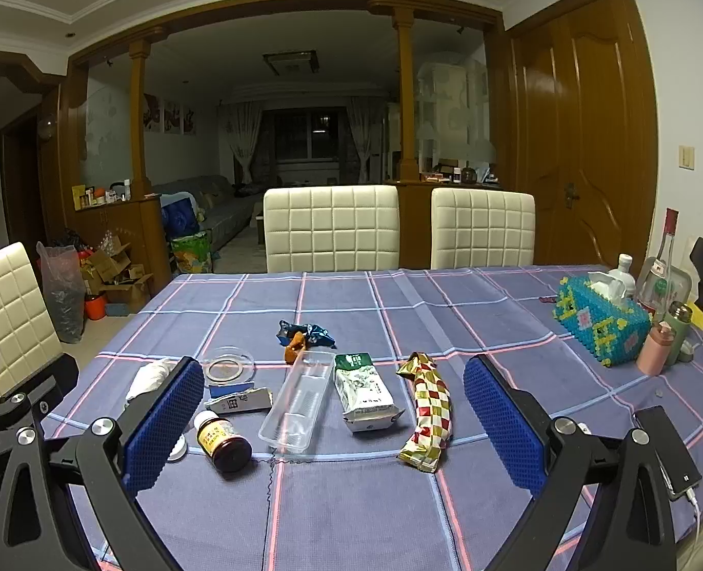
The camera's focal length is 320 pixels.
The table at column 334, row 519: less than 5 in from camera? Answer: nope
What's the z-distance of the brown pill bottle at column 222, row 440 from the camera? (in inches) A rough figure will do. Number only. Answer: 10
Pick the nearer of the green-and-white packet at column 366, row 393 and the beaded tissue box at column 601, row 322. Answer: green-and-white packet
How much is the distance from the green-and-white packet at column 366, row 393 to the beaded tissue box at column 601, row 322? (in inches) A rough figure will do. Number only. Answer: 16
